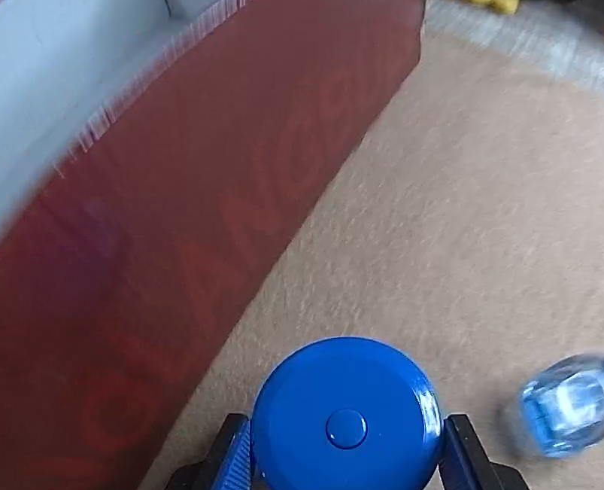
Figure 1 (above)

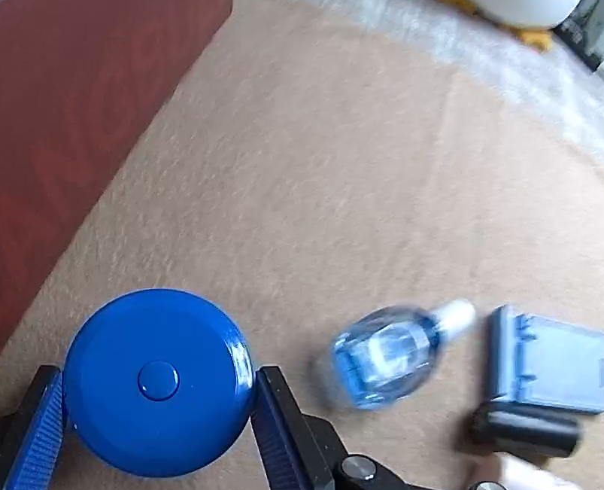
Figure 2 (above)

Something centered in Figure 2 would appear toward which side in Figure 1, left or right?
right

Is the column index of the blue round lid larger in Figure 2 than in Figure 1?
no

